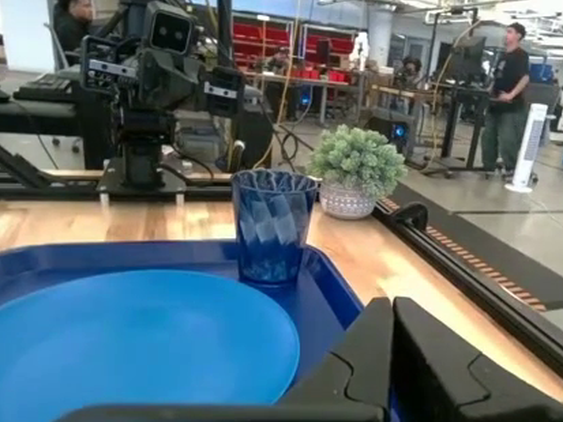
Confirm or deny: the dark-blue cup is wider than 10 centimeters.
No
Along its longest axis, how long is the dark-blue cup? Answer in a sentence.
The estimate for the length of the dark-blue cup is 12.1 centimeters.
